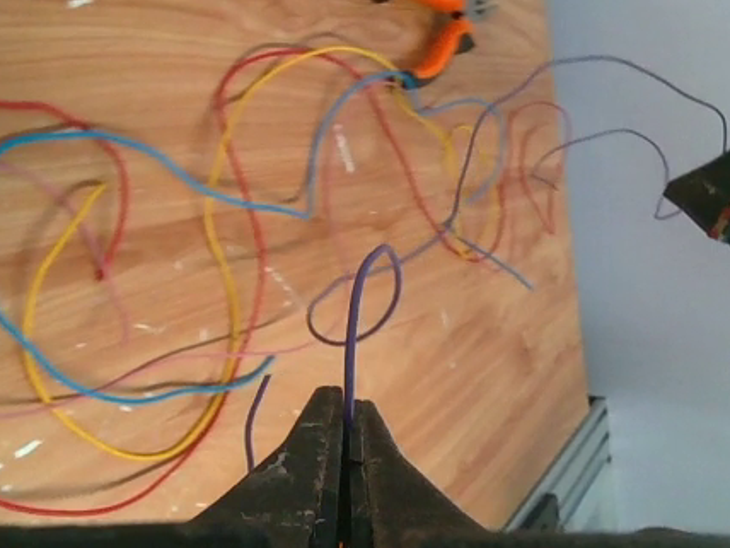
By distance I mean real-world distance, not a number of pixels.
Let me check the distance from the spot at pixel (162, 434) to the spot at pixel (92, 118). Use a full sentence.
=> The 3D distance between the spot at pixel (162, 434) and the spot at pixel (92, 118) comes to 0.117 meters.
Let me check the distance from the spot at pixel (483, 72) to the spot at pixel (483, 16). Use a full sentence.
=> The 3D distance between the spot at pixel (483, 72) and the spot at pixel (483, 16) comes to 0.048 meters.
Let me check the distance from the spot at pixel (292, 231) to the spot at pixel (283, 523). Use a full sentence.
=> The 3D distance between the spot at pixel (292, 231) and the spot at pixel (283, 523) comes to 0.250 meters.
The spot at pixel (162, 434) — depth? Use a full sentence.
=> The depth of the spot at pixel (162, 434) is 0.248 meters.
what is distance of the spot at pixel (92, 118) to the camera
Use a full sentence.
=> The z-distance from the camera to the spot at pixel (92, 118) is 0.235 meters.
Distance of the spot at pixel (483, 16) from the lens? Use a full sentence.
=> Looking through the camera, the spot at pixel (483, 16) is about 0.486 meters away.
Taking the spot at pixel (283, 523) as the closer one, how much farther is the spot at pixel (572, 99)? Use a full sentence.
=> Measured from the camera, the spot at pixel (572, 99) sits behind the spot at pixel (283, 523) by 0.655 meters.
